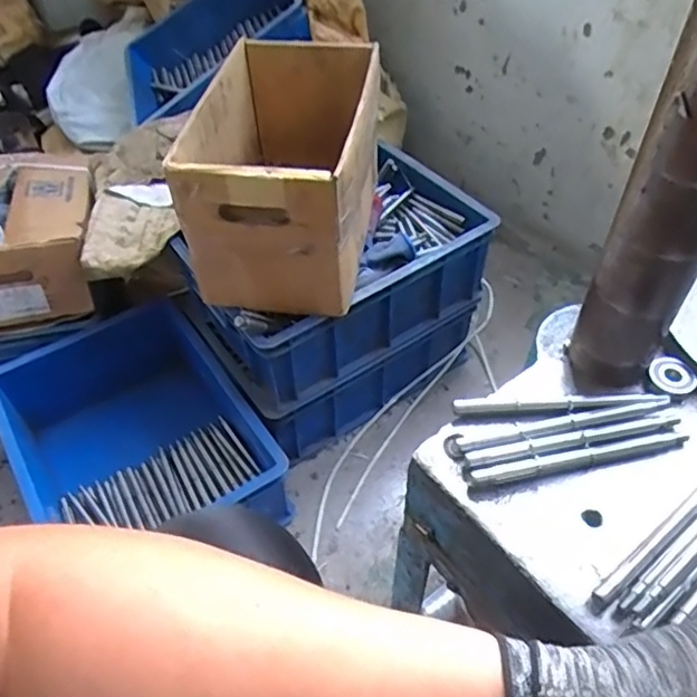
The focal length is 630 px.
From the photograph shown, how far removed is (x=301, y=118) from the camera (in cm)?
90.5

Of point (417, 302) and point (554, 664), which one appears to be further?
point (417, 302)

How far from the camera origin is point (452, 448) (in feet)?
1.524

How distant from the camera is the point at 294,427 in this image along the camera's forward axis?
0.890m

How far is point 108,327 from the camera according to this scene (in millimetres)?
958

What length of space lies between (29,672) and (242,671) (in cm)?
9.1

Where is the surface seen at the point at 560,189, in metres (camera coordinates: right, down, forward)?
(0.406, -0.305, 1.199)

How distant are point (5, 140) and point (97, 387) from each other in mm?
695

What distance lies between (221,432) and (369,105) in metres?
0.488

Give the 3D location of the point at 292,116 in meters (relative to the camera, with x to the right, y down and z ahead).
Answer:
(-0.081, -0.333, 0.899)

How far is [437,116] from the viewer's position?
136.8 cm

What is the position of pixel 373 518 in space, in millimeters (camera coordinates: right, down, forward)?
(36, 244, 896)

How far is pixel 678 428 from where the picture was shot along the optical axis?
1.516ft

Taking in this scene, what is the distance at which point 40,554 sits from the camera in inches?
11.50

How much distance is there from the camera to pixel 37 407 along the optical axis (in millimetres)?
991

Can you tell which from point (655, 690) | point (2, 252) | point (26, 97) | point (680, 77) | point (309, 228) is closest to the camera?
point (655, 690)

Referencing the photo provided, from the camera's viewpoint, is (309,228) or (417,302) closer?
(309,228)

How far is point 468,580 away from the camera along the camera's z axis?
0.482 meters

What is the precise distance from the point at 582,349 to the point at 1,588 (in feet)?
1.377

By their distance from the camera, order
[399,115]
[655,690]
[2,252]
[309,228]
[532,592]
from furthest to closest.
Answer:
1. [399,115]
2. [2,252]
3. [309,228]
4. [532,592]
5. [655,690]

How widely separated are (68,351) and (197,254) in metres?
0.366

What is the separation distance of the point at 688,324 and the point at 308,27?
2.846ft

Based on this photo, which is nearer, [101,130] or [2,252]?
[2,252]
